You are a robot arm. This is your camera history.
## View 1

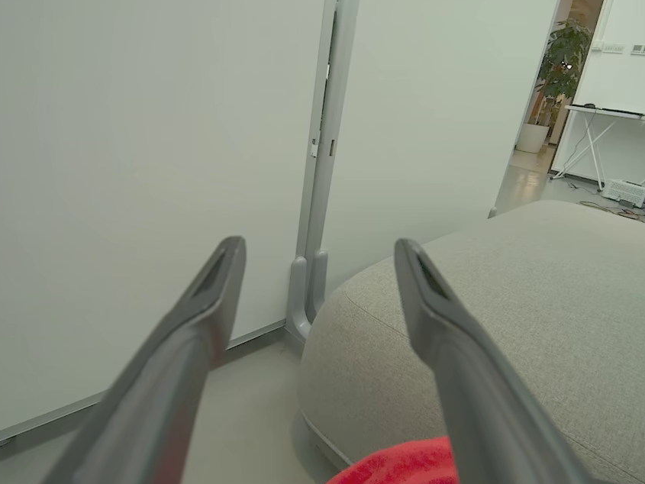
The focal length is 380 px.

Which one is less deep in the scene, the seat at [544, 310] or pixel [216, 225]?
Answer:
the seat at [544, 310]
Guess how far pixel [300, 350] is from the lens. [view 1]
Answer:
91.0 centimeters
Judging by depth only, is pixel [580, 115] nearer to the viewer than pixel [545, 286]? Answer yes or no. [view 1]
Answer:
no
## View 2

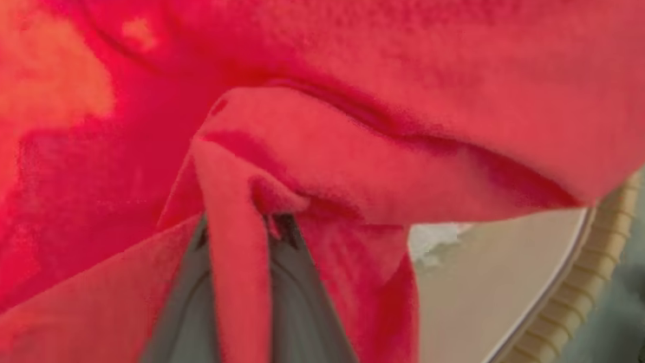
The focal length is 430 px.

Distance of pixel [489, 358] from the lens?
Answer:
14.5 centimeters
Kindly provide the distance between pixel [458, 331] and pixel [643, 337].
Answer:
35.6 centimeters
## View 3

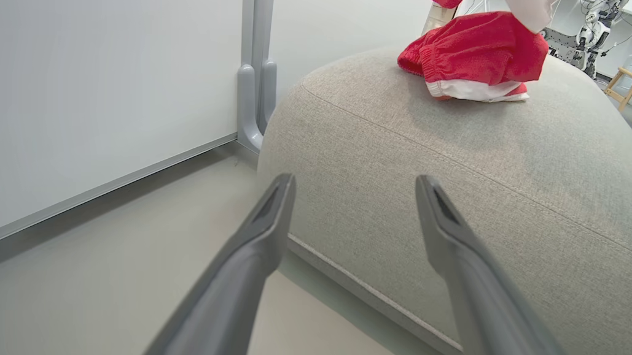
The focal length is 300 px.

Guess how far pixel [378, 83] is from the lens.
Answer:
37.8 centimeters
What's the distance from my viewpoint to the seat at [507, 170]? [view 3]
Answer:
28.9 centimeters
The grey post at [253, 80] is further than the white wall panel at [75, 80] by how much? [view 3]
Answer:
24.0 centimeters
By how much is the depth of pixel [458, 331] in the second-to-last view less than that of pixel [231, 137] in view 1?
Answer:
45.6 centimeters
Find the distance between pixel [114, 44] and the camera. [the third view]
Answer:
43.1 centimeters
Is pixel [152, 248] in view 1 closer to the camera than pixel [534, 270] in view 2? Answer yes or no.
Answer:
no
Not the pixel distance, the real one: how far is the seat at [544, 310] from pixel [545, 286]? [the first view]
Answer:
7.8 centimeters
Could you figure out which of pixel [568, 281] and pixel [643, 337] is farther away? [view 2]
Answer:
pixel [643, 337]
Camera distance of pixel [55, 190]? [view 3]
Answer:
47.0 centimeters
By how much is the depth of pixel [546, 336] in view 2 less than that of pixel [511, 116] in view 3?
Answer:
20.5 centimeters
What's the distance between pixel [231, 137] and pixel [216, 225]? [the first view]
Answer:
15.5 centimeters
